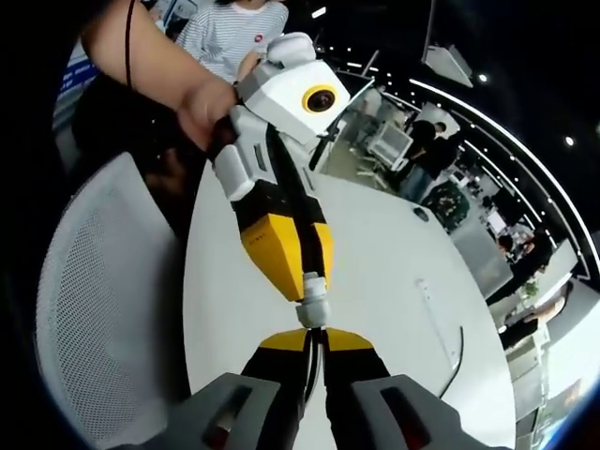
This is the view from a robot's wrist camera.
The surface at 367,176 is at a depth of 313.6 cm.
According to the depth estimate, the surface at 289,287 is 10.5 cm from the camera.
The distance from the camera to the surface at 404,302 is 43.5 cm.
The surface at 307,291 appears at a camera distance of 10.9 cm.
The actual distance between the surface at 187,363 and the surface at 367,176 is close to 335.4 cm.
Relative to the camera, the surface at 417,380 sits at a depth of 29.0 cm.
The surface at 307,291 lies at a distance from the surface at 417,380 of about 41.0 cm.
